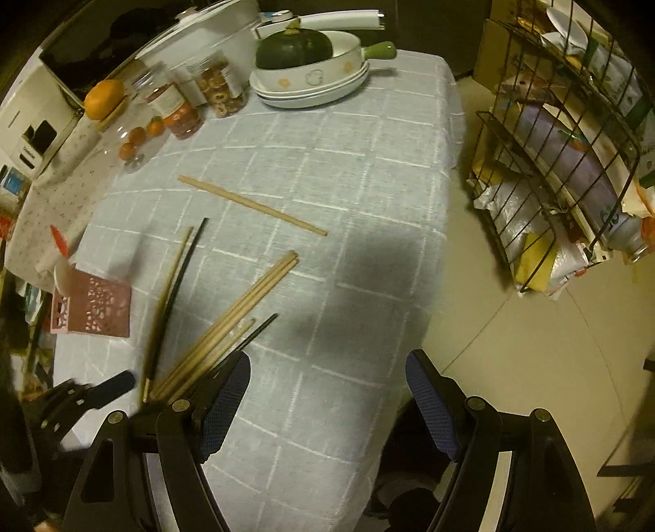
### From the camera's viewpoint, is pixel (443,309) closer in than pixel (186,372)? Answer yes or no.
no

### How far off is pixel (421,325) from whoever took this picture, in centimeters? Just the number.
20.2

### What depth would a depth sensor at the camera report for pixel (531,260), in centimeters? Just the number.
30.5

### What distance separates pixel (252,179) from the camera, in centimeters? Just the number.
26.1

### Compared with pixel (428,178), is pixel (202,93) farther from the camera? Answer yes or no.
yes

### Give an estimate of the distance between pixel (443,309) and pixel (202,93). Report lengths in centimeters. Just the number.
56.3

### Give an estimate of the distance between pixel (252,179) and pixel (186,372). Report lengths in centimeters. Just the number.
22.2

